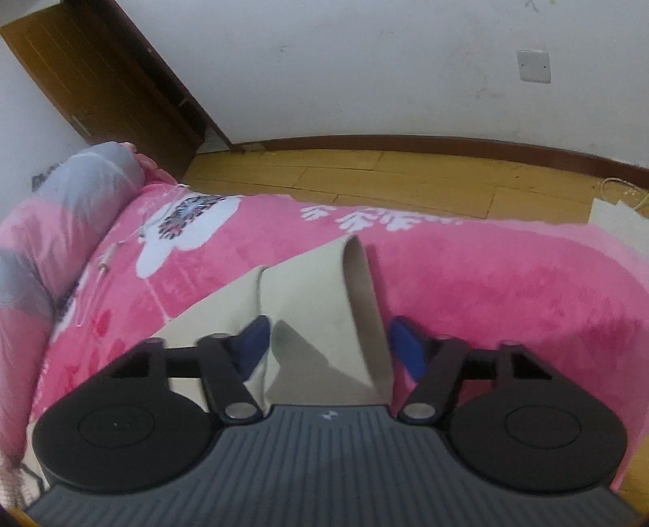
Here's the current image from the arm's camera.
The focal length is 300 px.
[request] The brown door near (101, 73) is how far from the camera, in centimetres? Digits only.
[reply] 131.9
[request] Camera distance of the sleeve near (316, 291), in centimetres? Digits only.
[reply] 13.9
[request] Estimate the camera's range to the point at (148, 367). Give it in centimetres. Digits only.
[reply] 7.2
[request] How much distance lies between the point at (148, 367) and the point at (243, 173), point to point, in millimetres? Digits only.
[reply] 1560
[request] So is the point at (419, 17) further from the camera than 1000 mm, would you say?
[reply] nope
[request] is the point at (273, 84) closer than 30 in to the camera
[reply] nope
